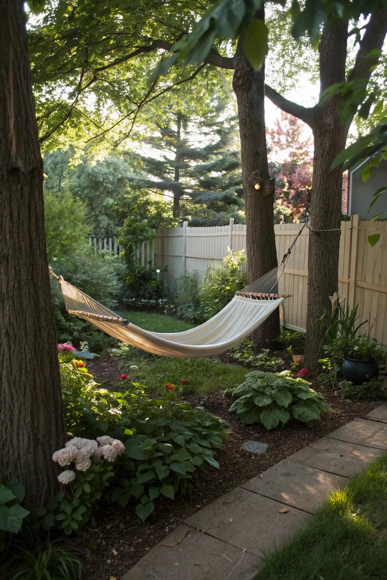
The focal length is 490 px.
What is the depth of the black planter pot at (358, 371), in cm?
393.2
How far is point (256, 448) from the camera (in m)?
2.951
